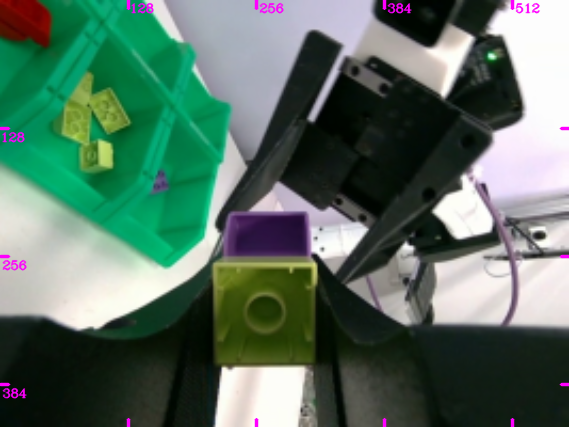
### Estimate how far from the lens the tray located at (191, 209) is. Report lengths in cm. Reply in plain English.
The camera's distance to the tray located at (191, 209) comes out to 50.3 cm.

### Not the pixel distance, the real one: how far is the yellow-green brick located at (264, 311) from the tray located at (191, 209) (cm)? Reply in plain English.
The real-world distance between the yellow-green brick located at (264, 311) and the tray located at (191, 209) is approximately 41.5 cm.

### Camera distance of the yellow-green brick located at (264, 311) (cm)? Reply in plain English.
The depth of the yellow-green brick located at (264, 311) is 10.9 cm.

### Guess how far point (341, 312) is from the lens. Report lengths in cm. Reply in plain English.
The range from the camera to point (341, 312) is 8.3 cm.

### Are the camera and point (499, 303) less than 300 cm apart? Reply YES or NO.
YES

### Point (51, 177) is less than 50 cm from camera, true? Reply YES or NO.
YES

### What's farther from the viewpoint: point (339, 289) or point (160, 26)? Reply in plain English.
Between point (339, 289) and point (160, 26), the more distant from the lens is point (160, 26).

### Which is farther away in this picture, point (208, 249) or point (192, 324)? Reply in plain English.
Comparing how far point (208, 249) and point (192, 324) are from the camera, the farther is point (208, 249).

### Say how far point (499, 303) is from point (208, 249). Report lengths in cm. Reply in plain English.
The segment joining point (499, 303) and point (208, 249) has a length of 107.8 cm.

